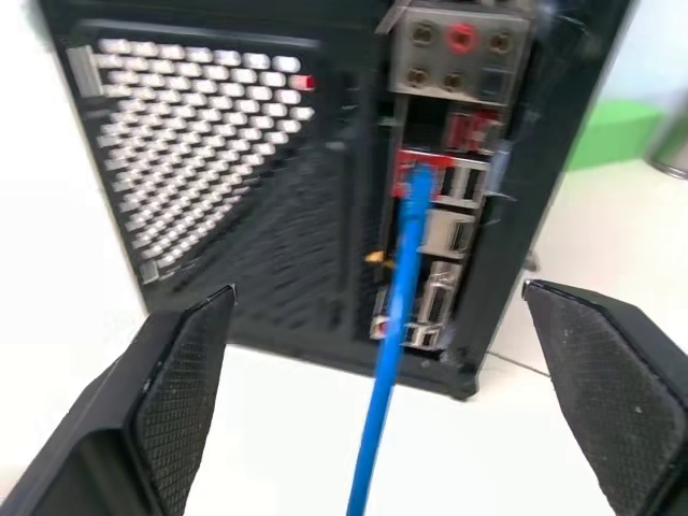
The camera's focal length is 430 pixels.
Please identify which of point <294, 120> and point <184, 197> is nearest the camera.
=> Point <294, 120>.
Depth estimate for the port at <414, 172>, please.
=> Around 158 mm.
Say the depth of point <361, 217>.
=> Around 175 mm.
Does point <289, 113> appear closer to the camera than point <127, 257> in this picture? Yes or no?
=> Yes.
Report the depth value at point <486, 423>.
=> Around 216 mm.
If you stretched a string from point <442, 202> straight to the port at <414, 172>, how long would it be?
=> Around 17 mm.
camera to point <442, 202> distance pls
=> Around 164 mm.
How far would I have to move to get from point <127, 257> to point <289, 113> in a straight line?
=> Around 124 mm.
